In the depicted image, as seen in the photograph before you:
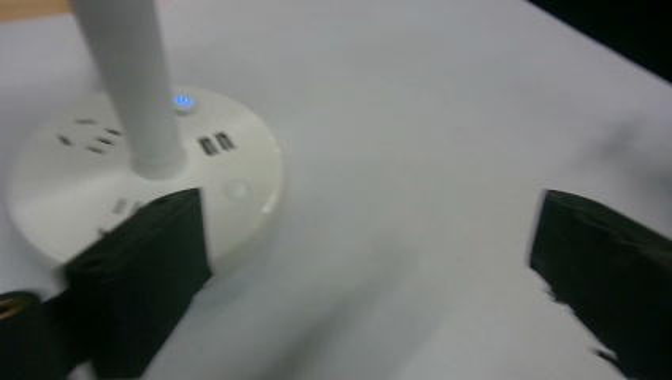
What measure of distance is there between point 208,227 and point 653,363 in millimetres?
143

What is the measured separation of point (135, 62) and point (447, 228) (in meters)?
0.181

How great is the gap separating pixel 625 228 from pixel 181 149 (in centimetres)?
15.8

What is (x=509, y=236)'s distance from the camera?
0.724 ft

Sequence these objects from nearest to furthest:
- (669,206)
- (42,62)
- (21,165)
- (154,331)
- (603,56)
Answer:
(154,331), (21,165), (42,62), (669,206), (603,56)

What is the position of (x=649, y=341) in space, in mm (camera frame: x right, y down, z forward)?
(56, 27, 61)

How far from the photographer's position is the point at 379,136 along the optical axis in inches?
9.81

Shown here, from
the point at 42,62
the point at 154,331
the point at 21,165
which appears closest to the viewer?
the point at 154,331

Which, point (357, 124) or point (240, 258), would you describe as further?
point (357, 124)

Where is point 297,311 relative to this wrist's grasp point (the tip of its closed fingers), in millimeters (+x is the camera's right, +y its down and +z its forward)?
(-28, 50, 50)

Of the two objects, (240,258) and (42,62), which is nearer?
(240,258)

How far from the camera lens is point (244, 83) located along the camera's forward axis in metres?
0.252

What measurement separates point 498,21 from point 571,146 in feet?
0.691

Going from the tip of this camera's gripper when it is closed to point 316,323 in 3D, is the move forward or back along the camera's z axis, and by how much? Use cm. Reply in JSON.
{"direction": "forward", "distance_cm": 4.9}

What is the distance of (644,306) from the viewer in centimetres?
6.2

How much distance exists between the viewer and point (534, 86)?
0.343 meters

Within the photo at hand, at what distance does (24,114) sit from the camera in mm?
196

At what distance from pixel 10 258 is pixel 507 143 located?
31.8 centimetres

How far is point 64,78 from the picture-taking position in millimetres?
218

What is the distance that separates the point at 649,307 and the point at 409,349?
0.393ft

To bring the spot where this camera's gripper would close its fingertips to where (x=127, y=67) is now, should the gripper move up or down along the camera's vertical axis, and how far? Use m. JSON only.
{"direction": "up", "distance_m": 0.047}

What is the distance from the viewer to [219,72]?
0.253 meters

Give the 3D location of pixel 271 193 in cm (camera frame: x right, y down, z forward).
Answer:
(-3.1, 0.2, 16.6)

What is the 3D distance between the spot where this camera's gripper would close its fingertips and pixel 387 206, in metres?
0.102

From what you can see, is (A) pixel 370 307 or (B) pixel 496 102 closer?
(A) pixel 370 307

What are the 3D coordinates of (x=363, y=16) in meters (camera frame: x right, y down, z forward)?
(0.028, -0.178, 0.350)

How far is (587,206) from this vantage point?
0.256 feet
